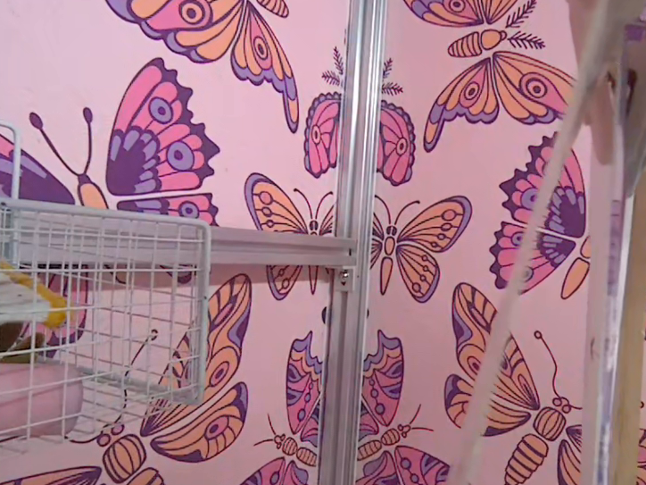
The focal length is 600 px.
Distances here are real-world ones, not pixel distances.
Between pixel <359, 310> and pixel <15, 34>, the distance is 44 centimetres.
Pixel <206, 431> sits 58 centimetres from the camera.
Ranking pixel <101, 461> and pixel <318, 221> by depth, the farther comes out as pixel <318, 221>.
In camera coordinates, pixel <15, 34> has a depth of 43 centimetres.
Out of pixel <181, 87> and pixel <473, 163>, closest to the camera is pixel <181, 87>.
